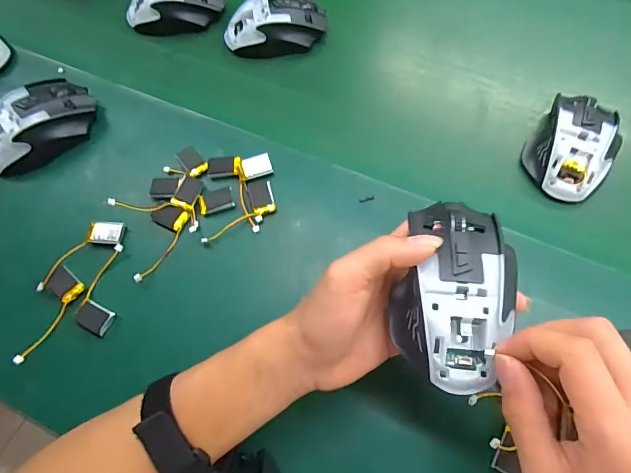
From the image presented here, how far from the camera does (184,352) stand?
371 millimetres

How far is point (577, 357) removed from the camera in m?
0.188

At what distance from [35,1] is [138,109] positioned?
11.35 inches

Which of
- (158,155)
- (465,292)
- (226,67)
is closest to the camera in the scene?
(465,292)

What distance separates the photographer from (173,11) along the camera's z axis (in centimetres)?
47.7

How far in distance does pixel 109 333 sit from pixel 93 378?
3.8 cm

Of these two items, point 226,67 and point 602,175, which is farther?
point 226,67

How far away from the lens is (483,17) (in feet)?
1.693

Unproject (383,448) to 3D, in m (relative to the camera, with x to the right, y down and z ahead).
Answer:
(0.050, 0.152, 0.301)

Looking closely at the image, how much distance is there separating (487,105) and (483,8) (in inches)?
7.45

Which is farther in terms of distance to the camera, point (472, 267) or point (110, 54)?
point (110, 54)

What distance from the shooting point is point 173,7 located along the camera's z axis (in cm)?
47.6

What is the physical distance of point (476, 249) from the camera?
0.243 m

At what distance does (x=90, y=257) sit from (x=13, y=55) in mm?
299

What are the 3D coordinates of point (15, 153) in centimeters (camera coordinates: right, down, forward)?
(-29.2, -8.2, 41.3)

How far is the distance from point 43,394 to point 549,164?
473 millimetres

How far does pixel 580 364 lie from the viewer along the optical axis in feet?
0.610

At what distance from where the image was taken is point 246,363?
0.252m

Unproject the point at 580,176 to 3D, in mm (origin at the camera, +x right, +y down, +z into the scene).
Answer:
(238, -54, 354)

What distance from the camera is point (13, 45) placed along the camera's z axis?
502mm

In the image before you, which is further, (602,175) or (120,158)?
(120,158)

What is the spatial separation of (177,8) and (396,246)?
422 mm

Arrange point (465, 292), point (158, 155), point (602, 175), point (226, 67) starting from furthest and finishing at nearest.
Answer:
point (226, 67) > point (158, 155) > point (602, 175) > point (465, 292)
